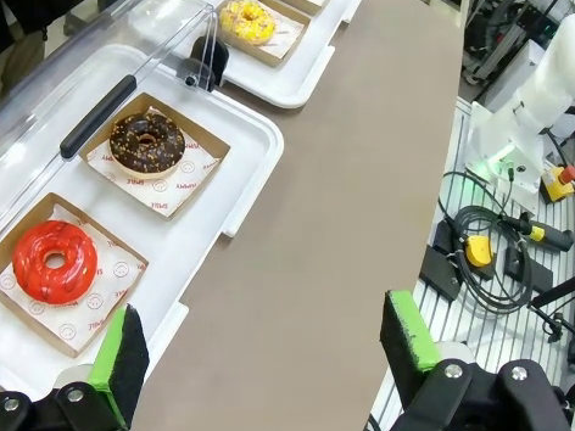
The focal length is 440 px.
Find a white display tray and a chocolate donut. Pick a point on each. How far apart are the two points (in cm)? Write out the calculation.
White display tray: at (177, 245), depth ≈ 50.2 cm
Chocolate donut: at (146, 141), depth ≈ 52.8 cm
Offset in the image plane ≈ 12.8 cm
Depth offset = 52.8 − 50.2 = 2.6 cm
Total distance = √(offset in the image plane² + depth offset²) = √(12.8² + 2.6²) = 13.1 cm
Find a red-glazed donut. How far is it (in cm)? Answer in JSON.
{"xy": [62, 285], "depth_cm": 42.2}
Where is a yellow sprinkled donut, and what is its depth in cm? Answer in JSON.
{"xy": [246, 20], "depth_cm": 69.8}
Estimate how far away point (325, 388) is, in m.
0.46
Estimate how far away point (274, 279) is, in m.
0.51
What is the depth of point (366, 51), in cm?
76.2
